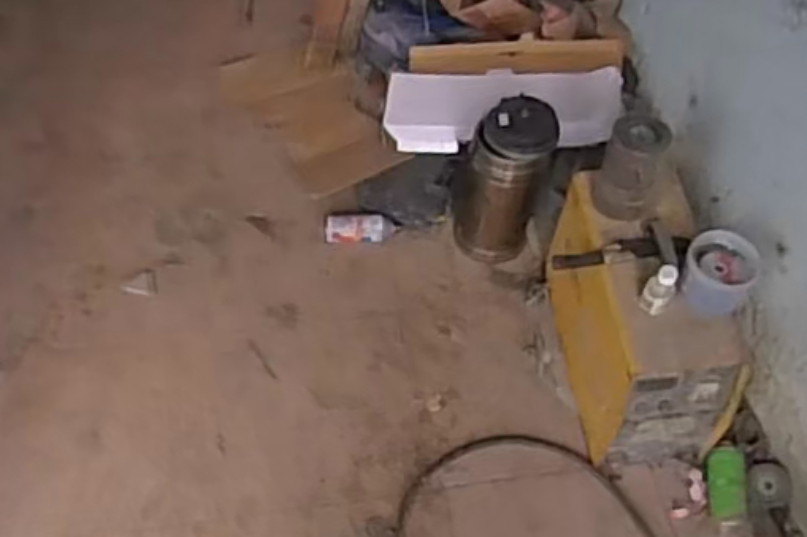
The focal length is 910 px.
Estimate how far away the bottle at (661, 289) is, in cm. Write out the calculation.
Endpoints: (675, 265), (644, 310)
Physical size ≈ 9.0 cm
Apparent size = √((675 - 644)² + (310 - 265)²) = 55 px
Depth = focal length × physical size / apparent size = 910 × 9.0 / 55 = 148.9 cm
